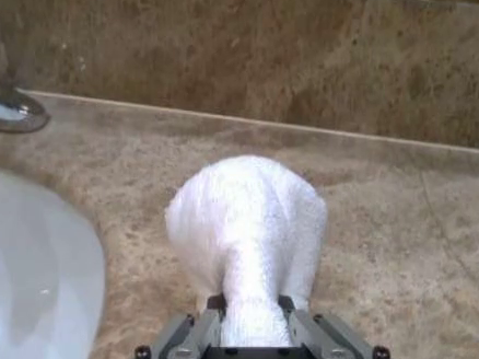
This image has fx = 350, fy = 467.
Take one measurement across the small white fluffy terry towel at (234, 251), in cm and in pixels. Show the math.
Actual size ~ 9.4 cm
Opposite edges: (175, 251), (319, 251)
Apparent size = 319 - 175 = 144 px
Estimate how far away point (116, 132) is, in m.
0.398
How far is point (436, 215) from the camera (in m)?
0.326
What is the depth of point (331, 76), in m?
0.395
